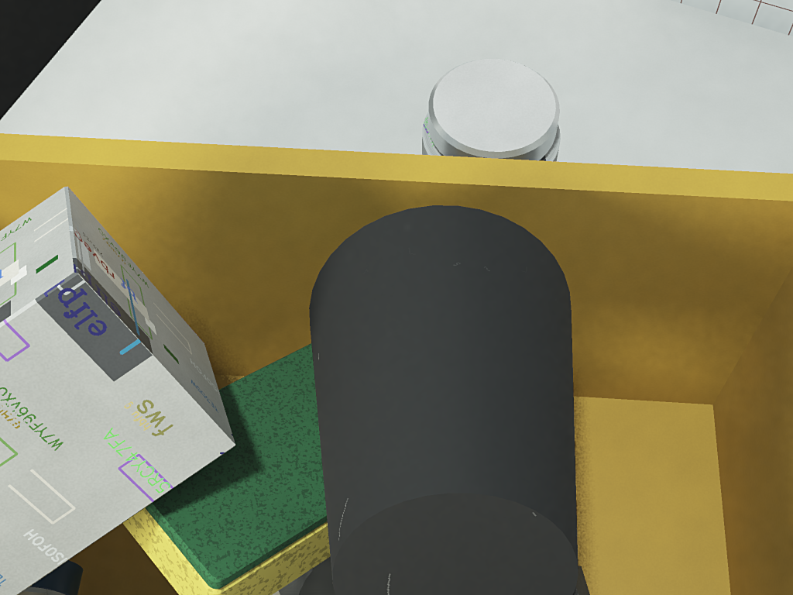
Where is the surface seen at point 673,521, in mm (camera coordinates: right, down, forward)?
(129, 104, 488)

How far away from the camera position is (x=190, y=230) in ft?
1.38

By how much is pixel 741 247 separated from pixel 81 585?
12.63 inches

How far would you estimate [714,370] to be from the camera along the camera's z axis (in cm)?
48.9

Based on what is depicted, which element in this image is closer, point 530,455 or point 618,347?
point 530,455

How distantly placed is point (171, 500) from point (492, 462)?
132mm

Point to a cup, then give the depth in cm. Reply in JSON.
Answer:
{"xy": [446, 408], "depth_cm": 27.4}

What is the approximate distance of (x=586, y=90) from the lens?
63.1 centimetres

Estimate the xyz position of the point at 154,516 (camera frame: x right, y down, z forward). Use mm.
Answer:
(-79, 72, 345)

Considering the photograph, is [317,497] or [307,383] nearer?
[317,497]

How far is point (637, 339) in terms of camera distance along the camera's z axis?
470 mm

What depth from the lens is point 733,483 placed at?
18.73 inches

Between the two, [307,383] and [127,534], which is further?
[127,534]

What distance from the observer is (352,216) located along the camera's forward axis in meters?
0.41

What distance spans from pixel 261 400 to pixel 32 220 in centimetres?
10.6

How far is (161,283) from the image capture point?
0.46 m

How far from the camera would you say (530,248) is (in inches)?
13.34

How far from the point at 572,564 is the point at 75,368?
14.5 centimetres
